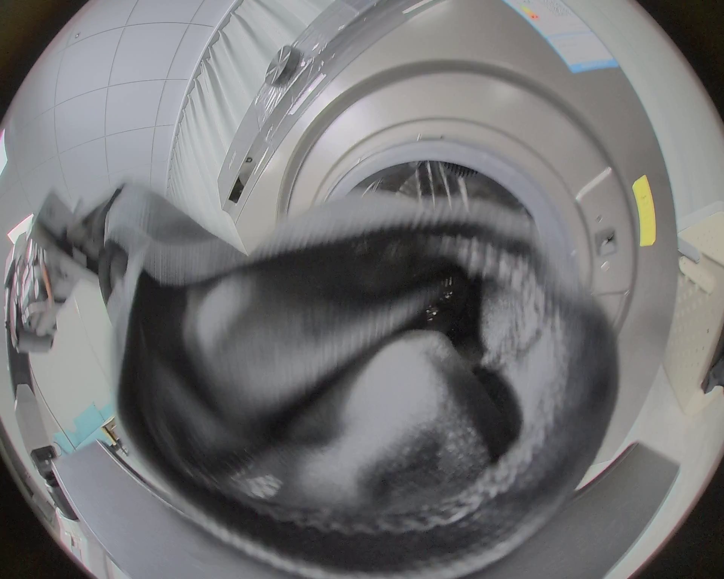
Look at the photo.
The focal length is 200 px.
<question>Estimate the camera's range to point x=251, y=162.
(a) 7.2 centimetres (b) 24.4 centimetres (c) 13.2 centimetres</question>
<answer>(b) 24.4 centimetres</answer>
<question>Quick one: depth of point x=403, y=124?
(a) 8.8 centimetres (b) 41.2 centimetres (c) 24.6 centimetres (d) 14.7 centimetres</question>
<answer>(d) 14.7 centimetres</answer>
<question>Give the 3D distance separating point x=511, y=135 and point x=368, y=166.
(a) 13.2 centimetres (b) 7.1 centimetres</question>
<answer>(a) 13.2 centimetres</answer>
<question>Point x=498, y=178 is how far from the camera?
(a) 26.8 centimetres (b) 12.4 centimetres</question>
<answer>(b) 12.4 centimetres</answer>
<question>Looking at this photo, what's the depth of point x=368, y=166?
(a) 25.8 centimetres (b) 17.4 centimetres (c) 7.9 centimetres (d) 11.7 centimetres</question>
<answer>(b) 17.4 centimetres</answer>
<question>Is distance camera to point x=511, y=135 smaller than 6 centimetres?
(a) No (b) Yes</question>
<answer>(a) No</answer>
